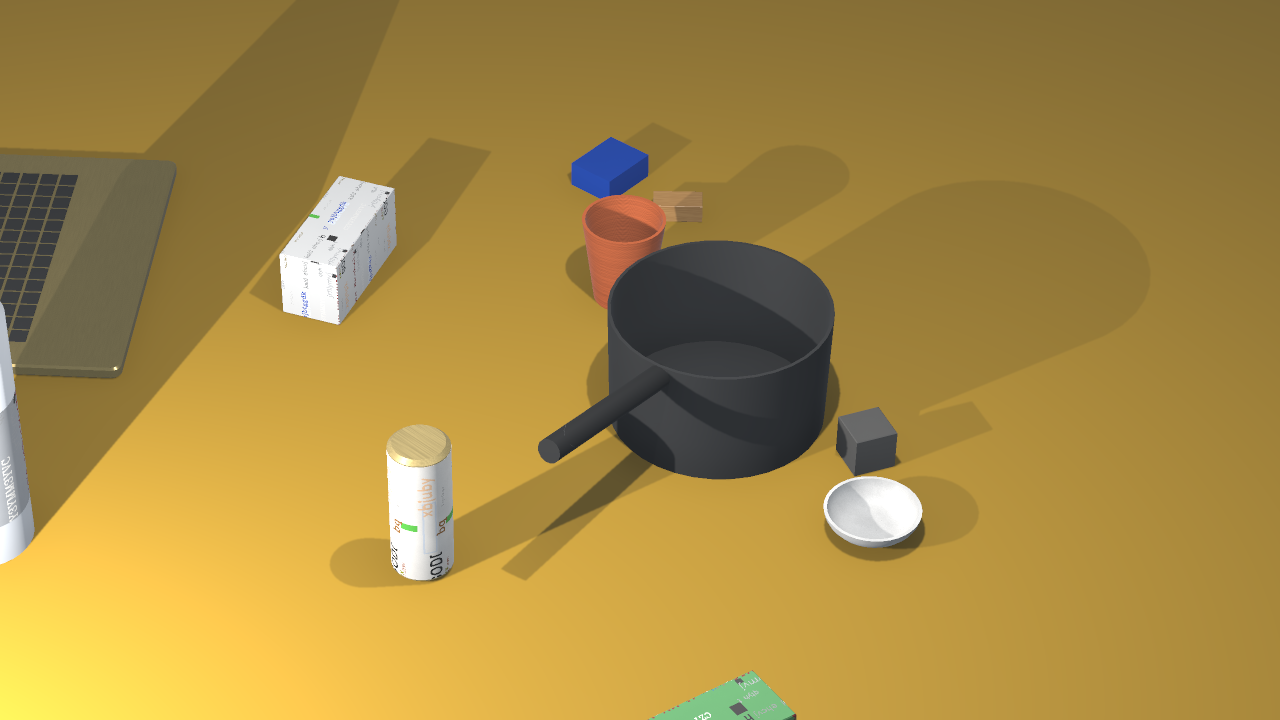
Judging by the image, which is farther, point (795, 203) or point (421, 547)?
point (795, 203)

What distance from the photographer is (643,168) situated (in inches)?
120.96

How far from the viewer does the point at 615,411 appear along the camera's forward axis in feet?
8.539

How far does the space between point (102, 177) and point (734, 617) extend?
85.3cm

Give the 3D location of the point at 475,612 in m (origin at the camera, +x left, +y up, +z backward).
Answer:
(0.137, -0.210, -2.590)

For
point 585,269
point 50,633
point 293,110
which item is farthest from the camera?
point 293,110

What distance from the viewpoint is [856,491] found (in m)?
2.699

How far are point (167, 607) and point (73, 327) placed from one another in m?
0.382

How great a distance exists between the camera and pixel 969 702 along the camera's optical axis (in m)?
2.518

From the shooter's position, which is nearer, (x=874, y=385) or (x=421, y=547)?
(x=421, y=547)

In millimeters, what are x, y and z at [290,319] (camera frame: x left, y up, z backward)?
(325, 38, -2895)

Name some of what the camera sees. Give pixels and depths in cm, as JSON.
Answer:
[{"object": "cup", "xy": [619, 237], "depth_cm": 292.9}, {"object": "bowl", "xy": [872, 511], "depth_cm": 269.2}]

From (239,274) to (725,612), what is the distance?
2.105 ft

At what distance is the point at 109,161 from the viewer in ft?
10.065

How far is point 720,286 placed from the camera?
2837mm

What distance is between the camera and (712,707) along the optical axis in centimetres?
224.8

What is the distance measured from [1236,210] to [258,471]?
1.008 m

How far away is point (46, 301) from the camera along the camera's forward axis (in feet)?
9.481
